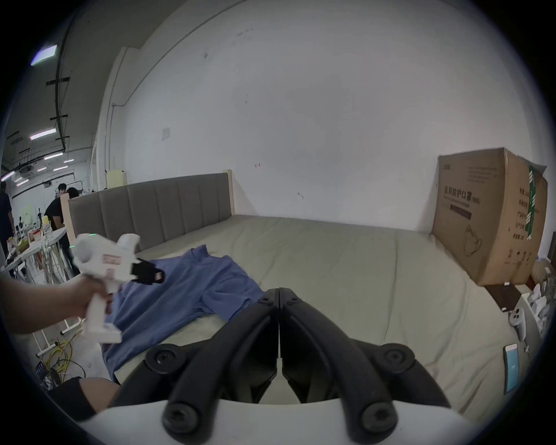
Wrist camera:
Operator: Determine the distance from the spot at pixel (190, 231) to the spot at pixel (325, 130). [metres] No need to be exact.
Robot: The segment joining the spot at pixel (190, 231) and the spot at pixel (325, 130) has a length of 1.09 m.
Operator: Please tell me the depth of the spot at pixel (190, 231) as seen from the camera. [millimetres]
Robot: Relative to the camera, the spot at pixel (190, 231) sits at a depth of 973 mm.
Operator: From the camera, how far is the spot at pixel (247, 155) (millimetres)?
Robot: The distance between the lens and the spot at pixel (247, 155) is 1195 mm.
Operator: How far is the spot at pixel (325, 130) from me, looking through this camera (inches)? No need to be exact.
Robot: In camera coordinates, the spot at pixel (325, 130) has a depth of 36 in.
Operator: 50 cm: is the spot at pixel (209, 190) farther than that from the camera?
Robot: yes
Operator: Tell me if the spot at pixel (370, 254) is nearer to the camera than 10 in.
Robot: no
